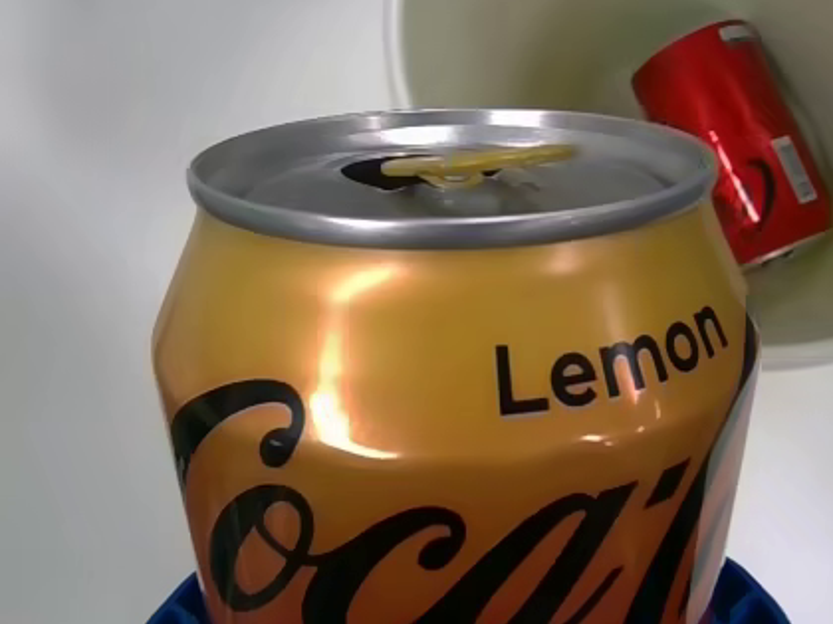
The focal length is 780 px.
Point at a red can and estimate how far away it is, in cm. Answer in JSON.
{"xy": [738, 141], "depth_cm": 36.8}
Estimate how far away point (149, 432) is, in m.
0.488
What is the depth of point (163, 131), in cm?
51.2
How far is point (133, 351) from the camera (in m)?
0.496
